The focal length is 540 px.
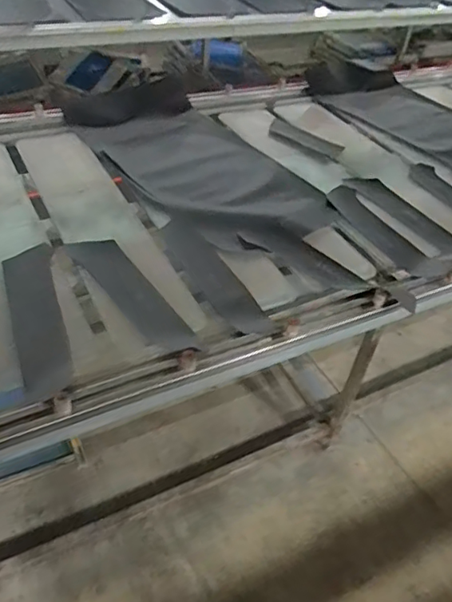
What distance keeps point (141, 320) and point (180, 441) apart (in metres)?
0.800

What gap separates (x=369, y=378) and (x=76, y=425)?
1.414 meters

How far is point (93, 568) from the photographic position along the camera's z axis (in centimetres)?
144.3

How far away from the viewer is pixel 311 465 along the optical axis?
1772 mm

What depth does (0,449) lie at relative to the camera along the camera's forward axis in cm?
82.6

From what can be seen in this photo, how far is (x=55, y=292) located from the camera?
3.602ft

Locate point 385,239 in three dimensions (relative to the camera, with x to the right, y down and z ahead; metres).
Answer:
(0.409, -0.160, 1.385)

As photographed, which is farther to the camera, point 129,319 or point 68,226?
point 68,226

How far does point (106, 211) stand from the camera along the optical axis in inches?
50.66

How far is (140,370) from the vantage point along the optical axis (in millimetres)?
952

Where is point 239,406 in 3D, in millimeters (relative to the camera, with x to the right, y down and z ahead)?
(46, 350, 1801)

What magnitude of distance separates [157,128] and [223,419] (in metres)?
0.947

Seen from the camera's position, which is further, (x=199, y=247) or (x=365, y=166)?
(x=365, y=166)

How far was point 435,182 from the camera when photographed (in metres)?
1.622

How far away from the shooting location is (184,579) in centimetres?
145.5

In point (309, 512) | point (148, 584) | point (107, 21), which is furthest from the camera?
point (107, 21)

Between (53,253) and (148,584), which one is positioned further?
(148,584)

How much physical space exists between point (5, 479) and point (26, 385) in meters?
0.661

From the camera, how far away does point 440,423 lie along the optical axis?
1.971 metres

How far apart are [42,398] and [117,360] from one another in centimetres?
15.5

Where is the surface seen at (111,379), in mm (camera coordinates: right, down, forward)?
(-198, 135, 929)

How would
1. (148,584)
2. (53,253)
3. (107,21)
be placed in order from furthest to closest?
(107,21)
(148,584)
(53,253)

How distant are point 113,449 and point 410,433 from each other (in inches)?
39.03
